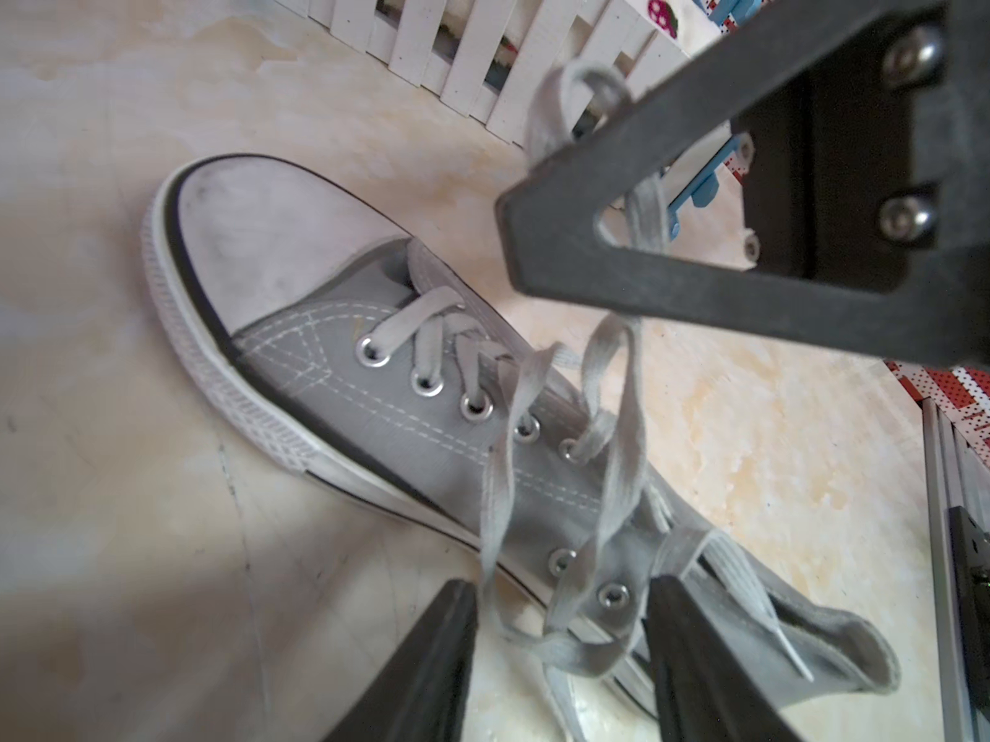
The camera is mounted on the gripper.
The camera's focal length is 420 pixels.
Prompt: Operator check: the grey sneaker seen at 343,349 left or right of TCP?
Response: left

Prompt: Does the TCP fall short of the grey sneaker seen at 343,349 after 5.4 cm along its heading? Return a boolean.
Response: false

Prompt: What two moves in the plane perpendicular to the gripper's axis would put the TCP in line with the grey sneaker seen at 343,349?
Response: left 5.9 cm, up 4.1 cm

